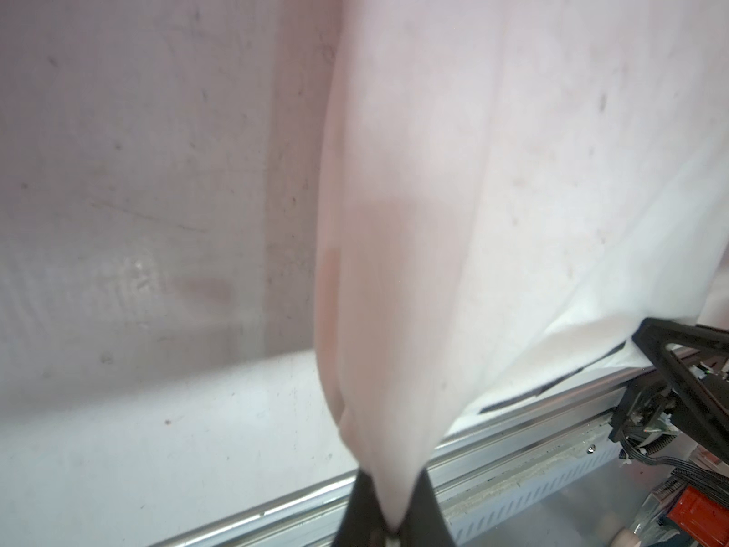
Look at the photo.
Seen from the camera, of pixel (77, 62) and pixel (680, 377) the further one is pixel (680, 377).
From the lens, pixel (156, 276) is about 9.0 centimeters away.
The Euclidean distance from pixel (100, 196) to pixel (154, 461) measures 8.8 centimeters.
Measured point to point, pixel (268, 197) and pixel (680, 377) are 22.5 centimeters apart.
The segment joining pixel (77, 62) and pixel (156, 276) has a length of 4.7 centimeters.
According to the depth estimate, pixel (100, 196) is 7.8 centimeters from the camera.
